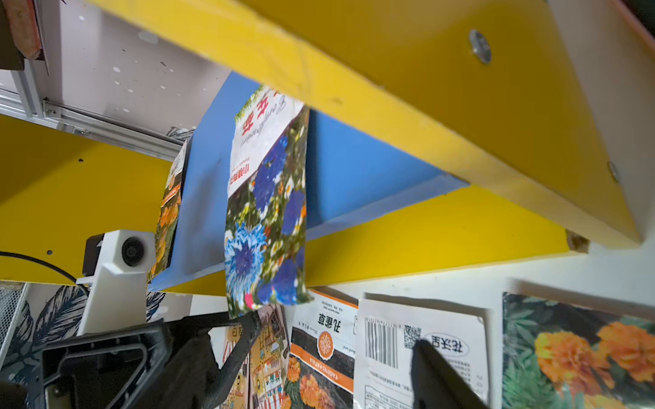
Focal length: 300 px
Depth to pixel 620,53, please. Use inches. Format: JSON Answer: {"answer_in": 7.0}
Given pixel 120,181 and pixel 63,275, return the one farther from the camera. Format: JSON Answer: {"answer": "pixel 120,181"}
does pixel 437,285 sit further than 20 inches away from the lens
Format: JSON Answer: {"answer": false}
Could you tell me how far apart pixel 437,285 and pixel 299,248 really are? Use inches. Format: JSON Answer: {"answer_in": 6.1}
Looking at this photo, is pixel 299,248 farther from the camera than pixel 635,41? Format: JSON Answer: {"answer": false}
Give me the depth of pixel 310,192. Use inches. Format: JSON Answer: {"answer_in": 5.6}
